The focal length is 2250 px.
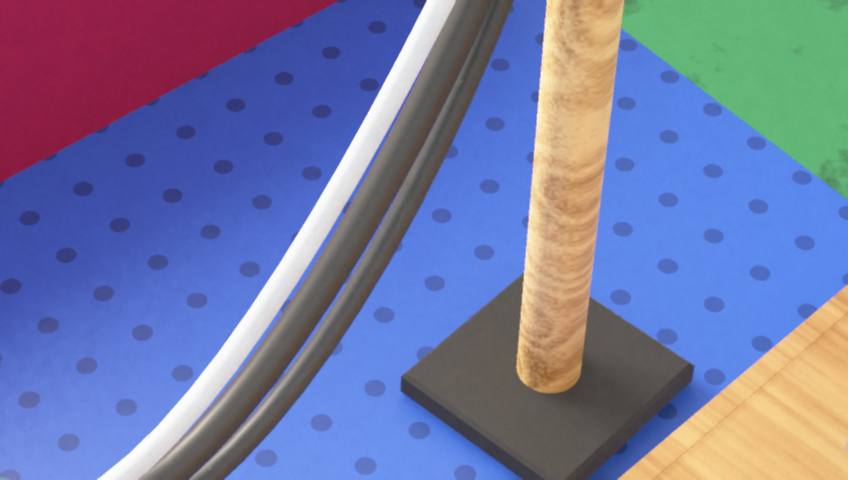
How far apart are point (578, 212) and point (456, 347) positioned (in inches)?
5.17

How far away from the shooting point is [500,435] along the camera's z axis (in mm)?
1010

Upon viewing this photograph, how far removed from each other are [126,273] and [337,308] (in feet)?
0.878

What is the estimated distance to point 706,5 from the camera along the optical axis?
2398mm

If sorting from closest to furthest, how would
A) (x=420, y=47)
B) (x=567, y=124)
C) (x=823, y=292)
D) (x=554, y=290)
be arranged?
(x=420, y=47), (x=567, y=124), (x=554, y=290), (x=823, y=292)

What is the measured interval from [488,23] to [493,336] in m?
0.263

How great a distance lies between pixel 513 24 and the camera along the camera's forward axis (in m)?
1.218

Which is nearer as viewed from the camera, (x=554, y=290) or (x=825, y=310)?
(x=825, y=310)

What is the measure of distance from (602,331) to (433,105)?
27.2 cm

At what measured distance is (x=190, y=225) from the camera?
3.650 feet

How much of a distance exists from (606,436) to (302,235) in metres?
0.262

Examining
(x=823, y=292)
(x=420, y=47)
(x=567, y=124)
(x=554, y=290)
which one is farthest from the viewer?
(x=823, y=292)

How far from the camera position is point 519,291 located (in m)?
1.068

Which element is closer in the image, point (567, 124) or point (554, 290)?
point (567, 124)

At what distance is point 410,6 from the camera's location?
1.226m

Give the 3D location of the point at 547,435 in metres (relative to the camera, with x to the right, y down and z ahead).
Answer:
(0.056, 0.088, 1.010)

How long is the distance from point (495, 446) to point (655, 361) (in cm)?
8.9

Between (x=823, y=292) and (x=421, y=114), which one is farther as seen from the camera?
(x=823, y=292)

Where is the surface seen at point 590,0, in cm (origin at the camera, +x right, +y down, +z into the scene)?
(6.3, -9.1, 85.1)

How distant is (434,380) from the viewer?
103.0cm

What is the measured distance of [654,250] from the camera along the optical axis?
1108 millimetres

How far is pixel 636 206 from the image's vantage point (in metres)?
1.128

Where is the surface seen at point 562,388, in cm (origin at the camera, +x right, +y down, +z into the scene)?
(6.3, 6.8, 102.6)
